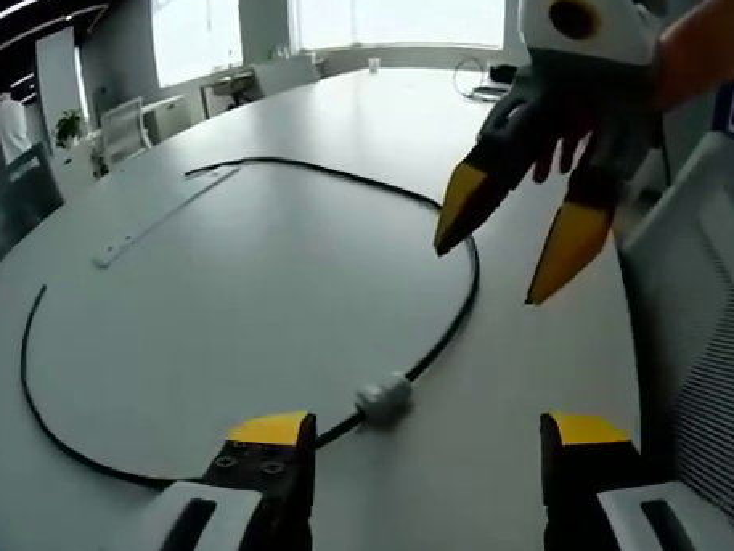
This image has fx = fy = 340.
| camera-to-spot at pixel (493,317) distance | 23.7 cm |
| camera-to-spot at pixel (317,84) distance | 146.2 cm |
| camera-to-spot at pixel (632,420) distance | 14.9 cm |
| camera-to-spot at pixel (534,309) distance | 23.8 cm |
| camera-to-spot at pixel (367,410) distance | 18.3 cm |
